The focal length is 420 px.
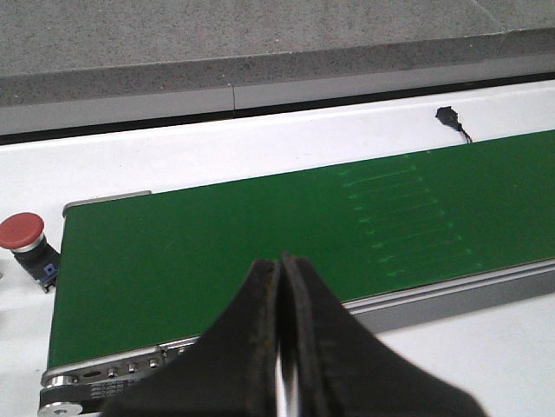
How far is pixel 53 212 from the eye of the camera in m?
0.475

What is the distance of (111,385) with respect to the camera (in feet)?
0.971

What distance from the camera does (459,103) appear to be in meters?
0.626

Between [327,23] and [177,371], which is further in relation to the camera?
[327,23]

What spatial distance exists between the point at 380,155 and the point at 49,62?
1.361 feet

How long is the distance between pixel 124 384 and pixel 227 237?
13.4 centimetres

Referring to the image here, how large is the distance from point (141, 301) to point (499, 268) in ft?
0.951

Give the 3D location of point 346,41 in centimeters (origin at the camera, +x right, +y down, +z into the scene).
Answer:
(8.8, -19.2, 55.4)

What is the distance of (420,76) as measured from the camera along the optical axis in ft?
2.016

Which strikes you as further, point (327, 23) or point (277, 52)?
point (327, 23)

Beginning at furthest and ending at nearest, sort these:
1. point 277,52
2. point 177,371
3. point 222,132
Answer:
point 222,132 > point 277,52 > point 177,371

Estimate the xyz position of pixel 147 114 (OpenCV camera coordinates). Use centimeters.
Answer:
(-17.4, -10.0, 56.9)

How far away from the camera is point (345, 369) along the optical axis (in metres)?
0.066

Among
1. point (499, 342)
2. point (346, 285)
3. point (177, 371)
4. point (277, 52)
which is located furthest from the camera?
point (277, 52)

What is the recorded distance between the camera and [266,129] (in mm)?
582

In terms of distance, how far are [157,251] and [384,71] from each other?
0.400 metres

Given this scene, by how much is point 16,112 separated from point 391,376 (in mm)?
583

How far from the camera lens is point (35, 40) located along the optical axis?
0.537 meters

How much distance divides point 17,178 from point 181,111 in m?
0.212

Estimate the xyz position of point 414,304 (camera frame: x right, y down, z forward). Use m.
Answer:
(0.114, 0.096, 0.356)

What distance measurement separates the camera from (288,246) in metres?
0.367

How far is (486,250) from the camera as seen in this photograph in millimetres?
365
